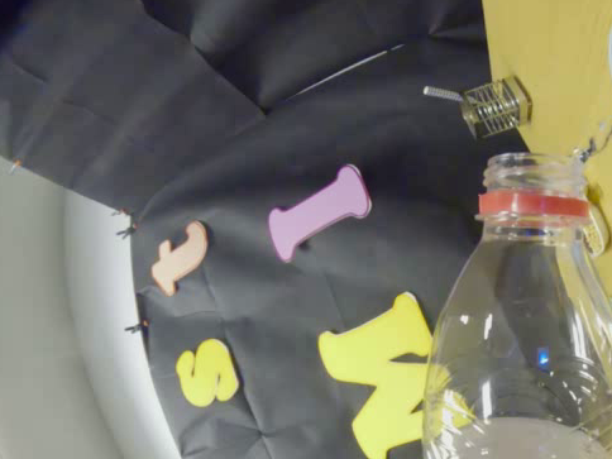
Camera distance of the tipped bottle @ (524, 396)?
A) 4.9 centimeters
B) 14.0 centimeters
C) 8.3 centimeters
D) 23.7 centimeters
Answer:
C) 8.3 centimeters
Judging by depth only, is the spot at (202, 234) nearer to the viewer than the spot at (501, 139)?
A) No
B) Yes
Answer:
A) No
What's the range from the camera to the spot at (209, 446)?
A) 53.1 centimeters
B) 116.0 centimeters
Answer:
B) 116.0 centimeters
camera distance: the spot at (565, 46) less than the spot at (372, 195)?
A) Yes
B) No
Answer:
A) Yes
